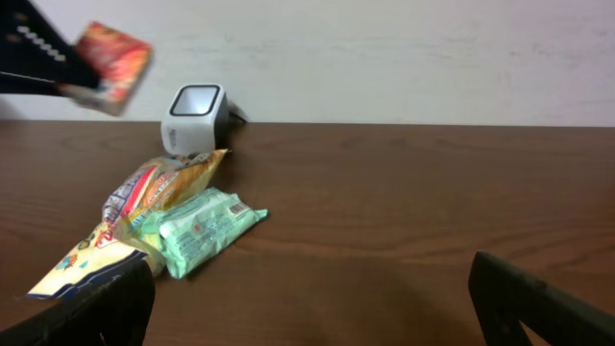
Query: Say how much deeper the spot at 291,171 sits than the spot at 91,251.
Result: 7.4 inches more distance.
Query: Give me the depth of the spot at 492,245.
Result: 12.7 inches.
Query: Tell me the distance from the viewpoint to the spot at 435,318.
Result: It's about 10.0 inches away.
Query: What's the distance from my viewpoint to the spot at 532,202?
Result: Somewhere near 15.0 inches.
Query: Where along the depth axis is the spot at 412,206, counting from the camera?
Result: Depth: 15.1 inches.
